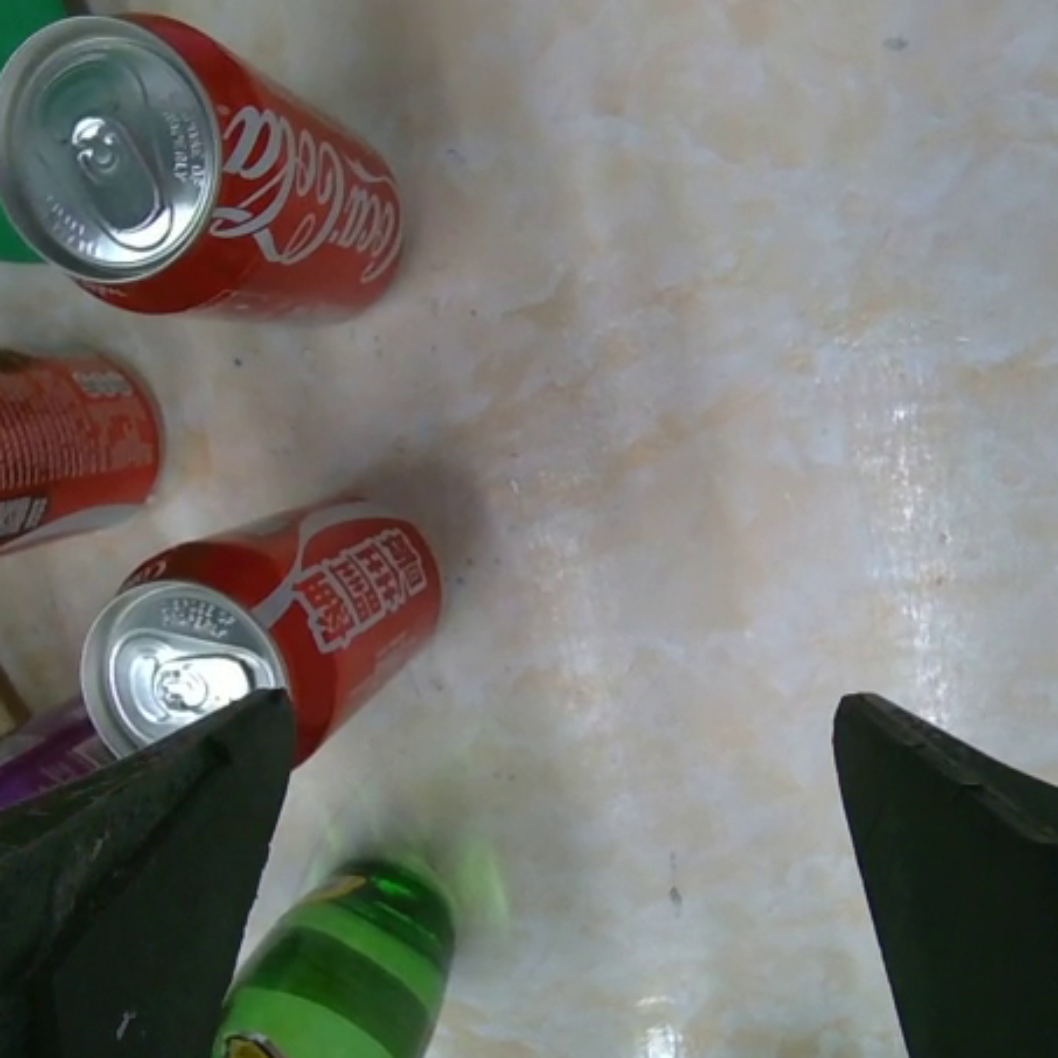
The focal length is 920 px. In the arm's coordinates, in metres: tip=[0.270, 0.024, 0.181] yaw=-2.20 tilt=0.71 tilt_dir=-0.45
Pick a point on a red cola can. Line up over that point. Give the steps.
Red cola can: at (157, 169)
Spot straight below the gripper: (640, 542)
Offset right in the image ≈ -0.098 m
Offset up in the image ≈ 0.096 m
Image right, in the arm's axes = (cos(yaw), sin(yaw)) = (cos(-2.20), sin(-2.20)) = (-0.589, -0.808)
Image up, in the arm's axes = (-sin(yaw), cos(yaw)) = (0.808, -0.589)
Move = offset right × image right + offset up × image up = -0.098 × (-0.589, -0.808) + 0.096 × (0.808, -0.589) = (0.135, 0.023) m
New position = tip + move = (0.270, 0.024) + (0.135, 0.023) = (0.405, 0.047) m
Distance to move = √(0.135² + 0.023²) = 0.137 m
Lined up to begin with (within 0.02 m)? 0.137 ≥ 0.02, so no
